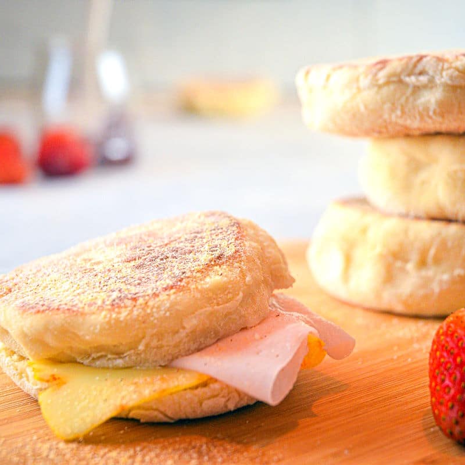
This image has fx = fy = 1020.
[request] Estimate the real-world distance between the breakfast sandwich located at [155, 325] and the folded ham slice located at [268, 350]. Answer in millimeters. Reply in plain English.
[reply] The distance is about 32 mm.
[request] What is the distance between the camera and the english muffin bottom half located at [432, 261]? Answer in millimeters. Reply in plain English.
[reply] The camera is 366 mm from the english muffin bottom half located at [432, 261].
